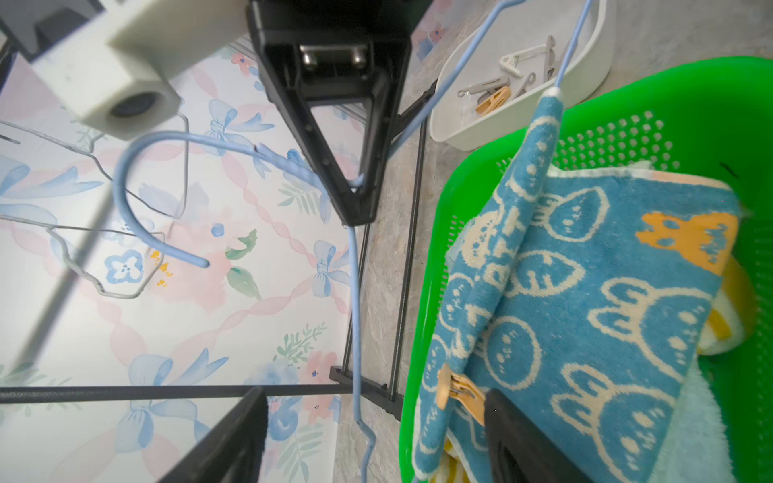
How much up or down, in end-effector terms, separates the jaws' aim from the green basket @ [696, 113]?
Up 80 millimetres.
Which way is the green basket @ [696, 113], left or right of the gripper jaws?
Right.
How far laterally do the gripper fingers have to travel to be aligned with the blue bunny towel @ [575, 307]?
Right 133 millimetres.
How much distance separates the camera from the blue bunny towel @ [575, 307]?
185 millimetres.
how far in front of the tool tip is the green basket @ [696, 113], along the approach
140 millimetres.
